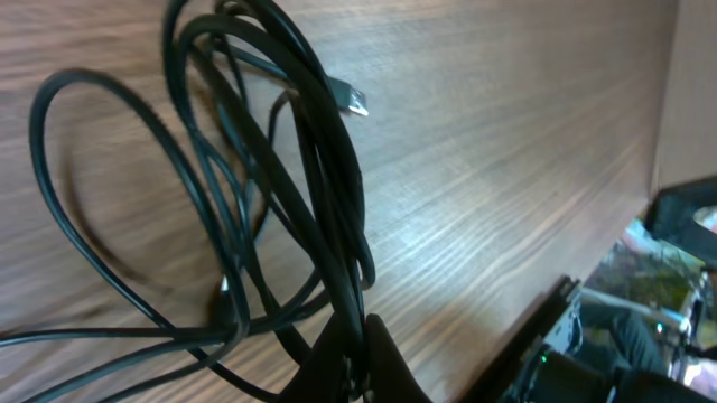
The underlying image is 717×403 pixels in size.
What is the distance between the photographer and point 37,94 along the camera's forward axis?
11.9 cm

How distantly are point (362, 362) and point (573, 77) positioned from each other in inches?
16.38

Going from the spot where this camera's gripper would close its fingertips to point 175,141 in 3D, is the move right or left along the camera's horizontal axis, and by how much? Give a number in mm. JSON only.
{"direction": "left", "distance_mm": 71}

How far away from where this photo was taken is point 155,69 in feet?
0.46

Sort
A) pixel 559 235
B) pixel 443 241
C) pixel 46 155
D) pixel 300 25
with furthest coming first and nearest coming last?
pixel 559 235 > pixel 443 241 > pixel 300 25 > pixel 46 155

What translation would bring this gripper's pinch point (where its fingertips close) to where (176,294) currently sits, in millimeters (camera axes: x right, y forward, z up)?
(-81, 66, -8)

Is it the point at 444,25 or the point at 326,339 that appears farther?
the point at 444,25

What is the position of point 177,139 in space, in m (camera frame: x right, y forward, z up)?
(-0.075, 0.150, 0.026)

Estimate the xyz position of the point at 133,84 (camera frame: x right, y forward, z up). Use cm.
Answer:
(-8.5, 13.6, 4.5)

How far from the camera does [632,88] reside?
0.51m

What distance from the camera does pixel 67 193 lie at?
0.13 metres

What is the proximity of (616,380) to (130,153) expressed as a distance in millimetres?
452

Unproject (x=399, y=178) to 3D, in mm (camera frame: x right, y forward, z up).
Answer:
(26, 239, 16)

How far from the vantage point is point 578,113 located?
16.03 inches

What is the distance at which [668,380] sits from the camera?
0.32 metres

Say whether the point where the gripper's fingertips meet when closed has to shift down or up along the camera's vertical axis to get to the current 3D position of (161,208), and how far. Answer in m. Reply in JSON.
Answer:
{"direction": "up", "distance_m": 0.031}

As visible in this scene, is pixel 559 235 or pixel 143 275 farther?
pixel 559 235

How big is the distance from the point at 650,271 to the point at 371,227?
2.48m

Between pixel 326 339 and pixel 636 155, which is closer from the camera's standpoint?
pixel 326 339

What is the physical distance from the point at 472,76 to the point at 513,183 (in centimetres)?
12.1

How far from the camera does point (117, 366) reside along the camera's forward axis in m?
0.15

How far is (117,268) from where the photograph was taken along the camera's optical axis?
0.14 meters

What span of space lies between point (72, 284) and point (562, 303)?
48.7cm

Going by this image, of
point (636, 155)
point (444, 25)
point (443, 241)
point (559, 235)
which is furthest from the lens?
point (636, 155)

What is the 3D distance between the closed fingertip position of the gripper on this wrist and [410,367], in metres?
0.22

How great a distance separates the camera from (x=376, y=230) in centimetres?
23.5

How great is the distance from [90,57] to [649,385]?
1.500 ft
